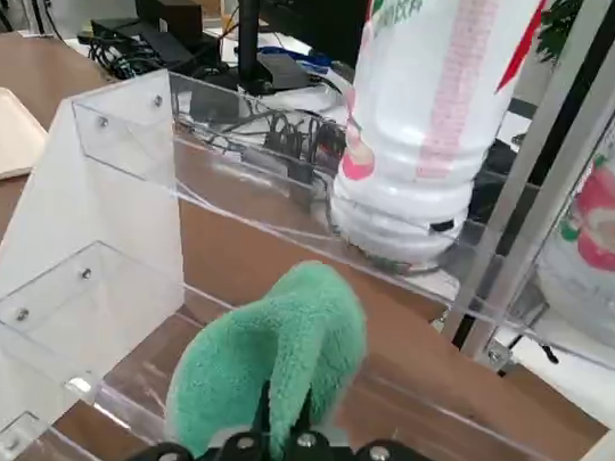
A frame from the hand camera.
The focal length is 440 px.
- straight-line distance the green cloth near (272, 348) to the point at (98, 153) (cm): 17.2
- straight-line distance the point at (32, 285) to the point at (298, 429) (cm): 20.9
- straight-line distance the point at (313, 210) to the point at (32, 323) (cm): 18.6
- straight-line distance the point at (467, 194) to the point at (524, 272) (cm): 4.2
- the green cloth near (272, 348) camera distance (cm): 15.0
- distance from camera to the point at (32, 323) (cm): 26.0
